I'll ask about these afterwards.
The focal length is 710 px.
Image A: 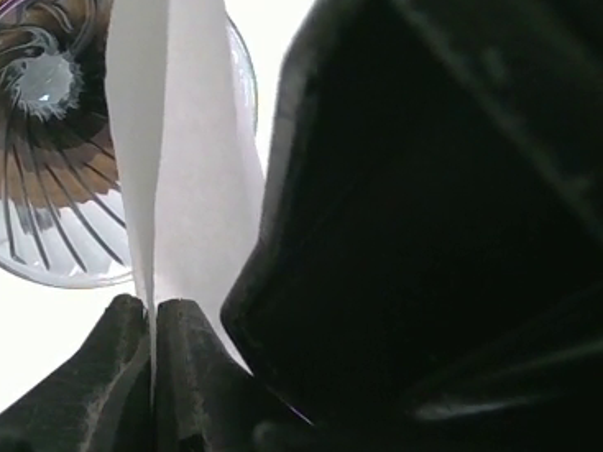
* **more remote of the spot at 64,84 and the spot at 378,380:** spot at 64,84
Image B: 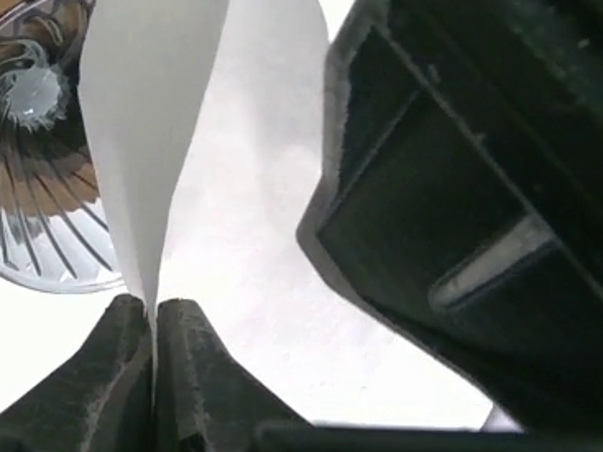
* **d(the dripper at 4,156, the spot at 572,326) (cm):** 23.8
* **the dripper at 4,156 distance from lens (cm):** 26.5
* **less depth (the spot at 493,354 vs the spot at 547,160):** spot at 547,160
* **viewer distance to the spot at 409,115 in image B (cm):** 8.2
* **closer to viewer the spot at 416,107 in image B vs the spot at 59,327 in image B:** spot at 416,107 in image B
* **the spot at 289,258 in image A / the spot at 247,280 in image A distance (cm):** 1.3
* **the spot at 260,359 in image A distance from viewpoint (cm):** 9.1
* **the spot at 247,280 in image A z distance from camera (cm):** 8.3
